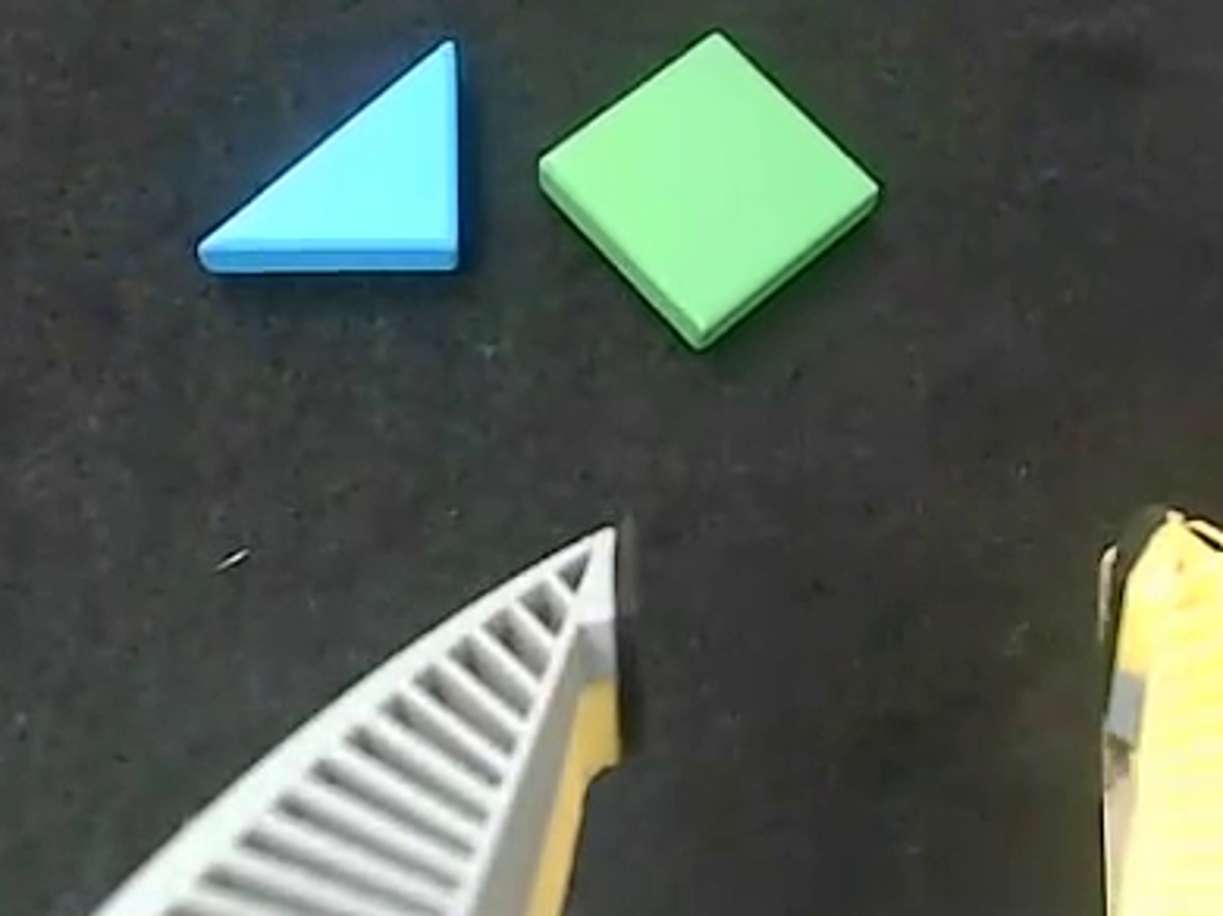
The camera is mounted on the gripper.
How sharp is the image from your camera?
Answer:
Slightly soft and grainy
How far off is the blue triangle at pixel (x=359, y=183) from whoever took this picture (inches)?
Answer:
7.7
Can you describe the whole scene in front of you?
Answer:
I see a dark, speckled surface with two flat pieces near the top: a blue triangle on the left and a green square, turned like a diamond, to its right. My gripper's fingers come in from the bottom, a ribbed whitish one with some yellow on the left and a yellow one at the right edge. There is nothing between the fingers.
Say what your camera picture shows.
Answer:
A blue triangle and a green square lie on a dark surface, with the two fingers of my gripper reaching in from below.
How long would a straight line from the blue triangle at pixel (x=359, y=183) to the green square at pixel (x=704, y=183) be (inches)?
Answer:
1.9
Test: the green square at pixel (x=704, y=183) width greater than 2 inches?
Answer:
No.
